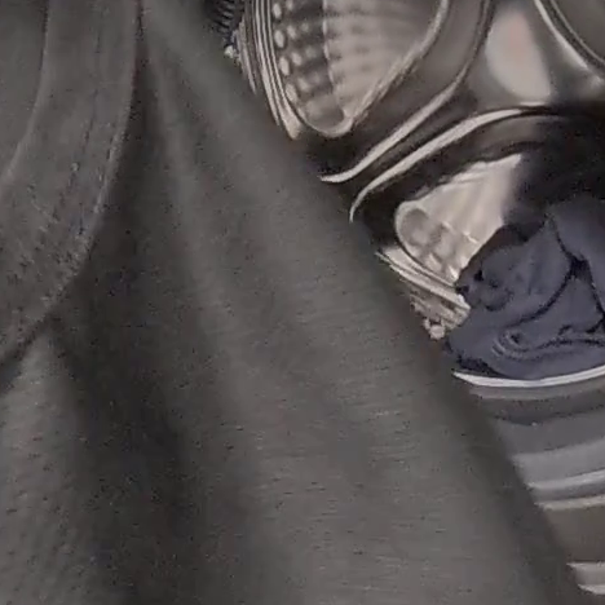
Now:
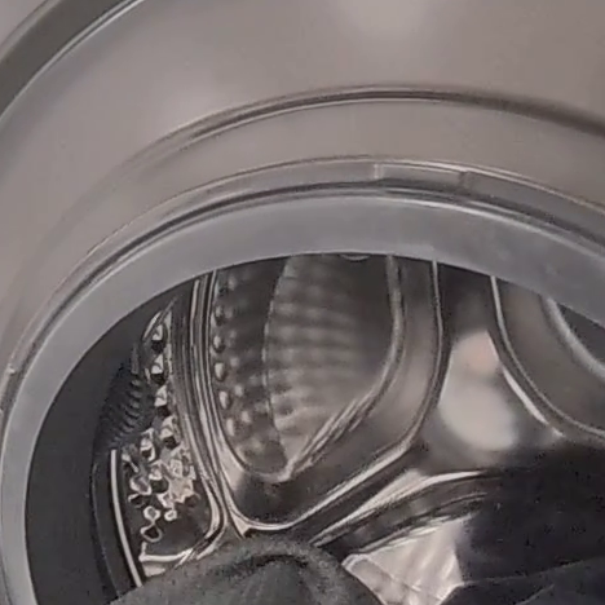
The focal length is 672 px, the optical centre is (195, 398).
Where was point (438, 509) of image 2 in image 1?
[484, 152]
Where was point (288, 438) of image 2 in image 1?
[345, 101]
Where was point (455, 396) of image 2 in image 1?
[500, 46]
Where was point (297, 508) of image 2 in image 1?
[355, 159]
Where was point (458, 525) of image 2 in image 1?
[502, 169]
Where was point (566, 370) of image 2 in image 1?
[602, 20]
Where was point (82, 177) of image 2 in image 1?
out of view
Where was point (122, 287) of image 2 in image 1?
out of view
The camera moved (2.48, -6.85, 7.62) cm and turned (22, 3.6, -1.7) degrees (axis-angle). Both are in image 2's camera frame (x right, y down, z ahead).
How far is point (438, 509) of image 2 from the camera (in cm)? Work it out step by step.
In image 1: (484, 152)
Lens distortion: too large to triangulate
Depth ≈ 47.9 cm
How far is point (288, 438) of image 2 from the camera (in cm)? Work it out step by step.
In image 1: (345, 101)
Lens distortion: too large to triangulate
Depth ≈ 54.2 cm
